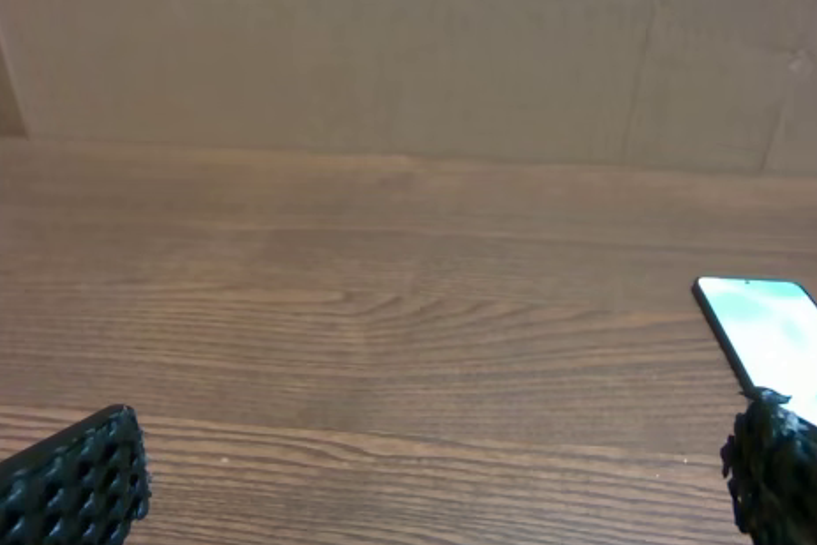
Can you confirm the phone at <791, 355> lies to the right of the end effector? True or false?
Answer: true
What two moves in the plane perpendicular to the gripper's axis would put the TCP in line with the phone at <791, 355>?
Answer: right: 22.6 cm; down: 14.7 cm
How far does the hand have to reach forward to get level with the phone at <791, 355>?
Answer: 20.9 cm
